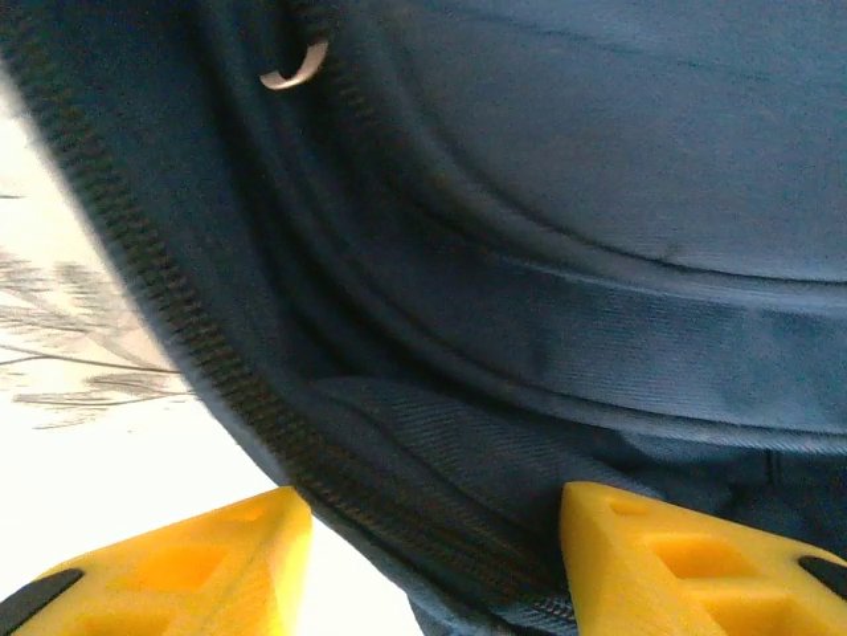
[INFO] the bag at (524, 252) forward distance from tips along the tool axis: 3 cm
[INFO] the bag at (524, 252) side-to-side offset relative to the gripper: 2 cm to the right
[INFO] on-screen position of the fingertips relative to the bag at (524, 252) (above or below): below
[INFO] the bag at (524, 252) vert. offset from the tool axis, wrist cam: 4 cm up
